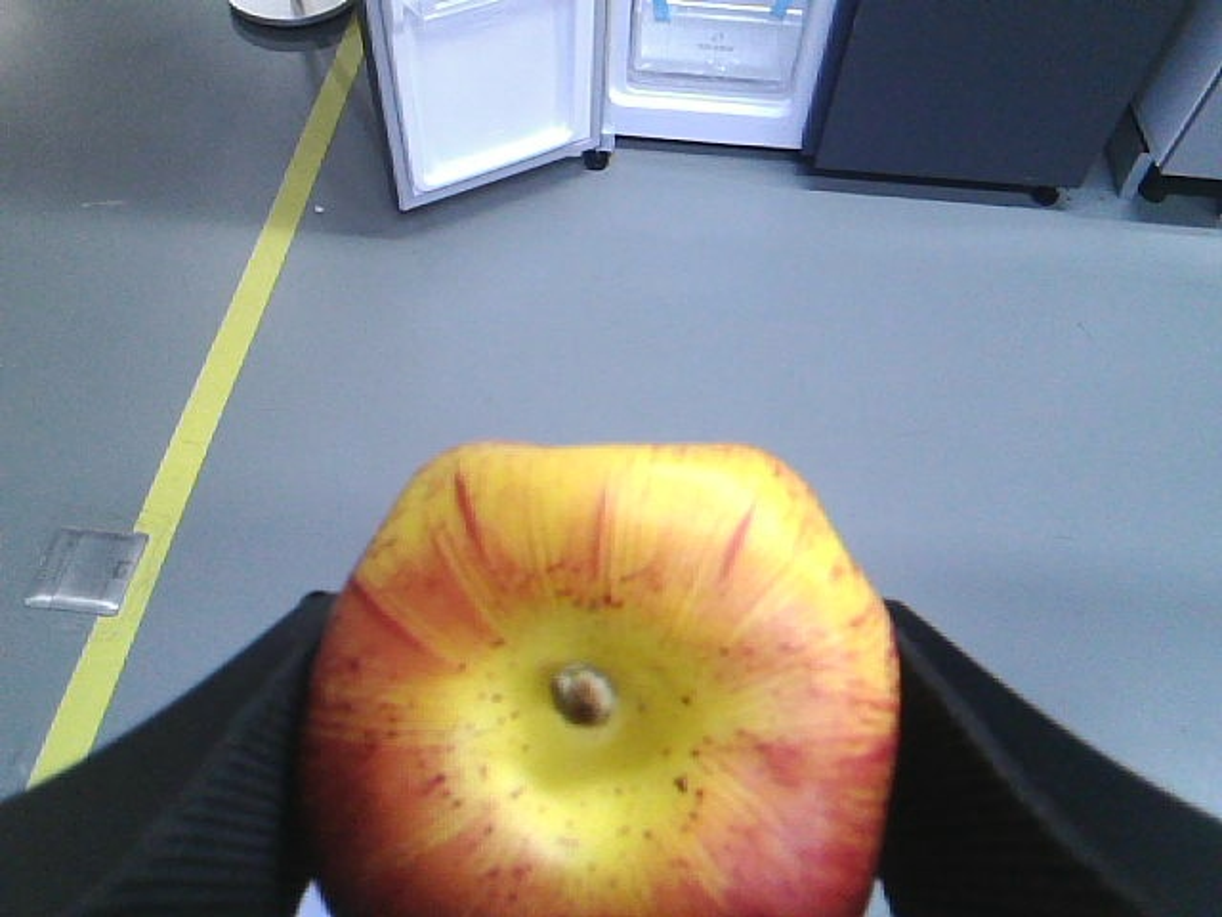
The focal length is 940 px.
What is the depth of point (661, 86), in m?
1.705
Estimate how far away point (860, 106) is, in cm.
157.0
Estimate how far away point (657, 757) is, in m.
0.097
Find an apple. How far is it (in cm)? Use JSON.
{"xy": [604, 682], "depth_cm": 9.9}
